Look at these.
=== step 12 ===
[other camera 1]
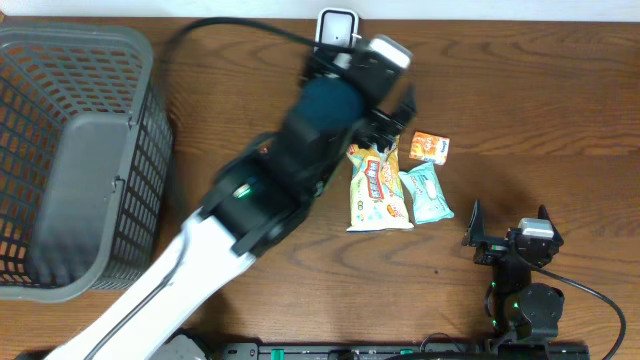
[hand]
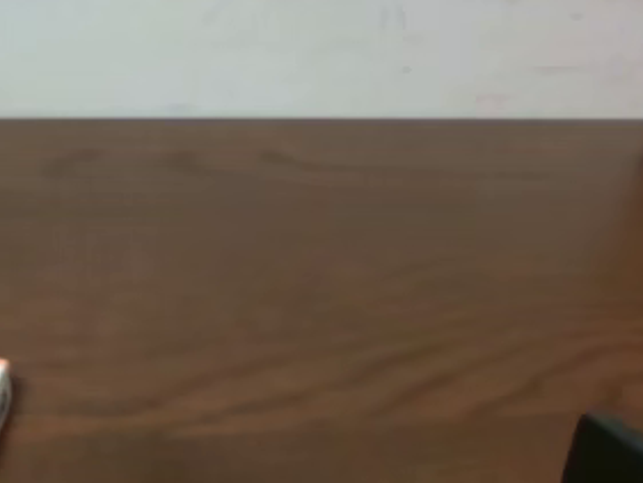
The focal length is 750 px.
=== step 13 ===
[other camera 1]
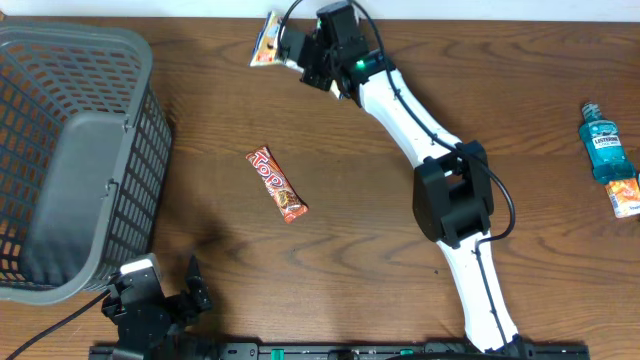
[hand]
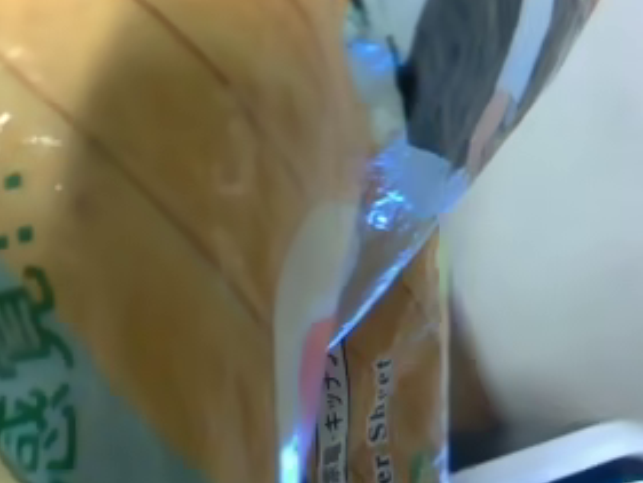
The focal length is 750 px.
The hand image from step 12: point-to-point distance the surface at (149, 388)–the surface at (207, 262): 0.114 m.
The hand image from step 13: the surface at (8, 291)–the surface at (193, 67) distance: 0.023 m.
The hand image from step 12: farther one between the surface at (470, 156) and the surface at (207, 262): The surface at (470, 156).
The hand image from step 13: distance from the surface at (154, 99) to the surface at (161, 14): 0.007 m.
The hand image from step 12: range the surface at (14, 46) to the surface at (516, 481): 0.456 m.
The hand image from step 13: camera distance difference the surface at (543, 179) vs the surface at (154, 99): 0.207 m.
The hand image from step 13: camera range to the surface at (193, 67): 0.060 m.
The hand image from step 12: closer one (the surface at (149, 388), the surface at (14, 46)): The surface at (149, 388).
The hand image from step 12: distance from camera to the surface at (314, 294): 0.434 m.
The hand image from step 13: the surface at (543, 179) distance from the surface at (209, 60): 0.220 m.
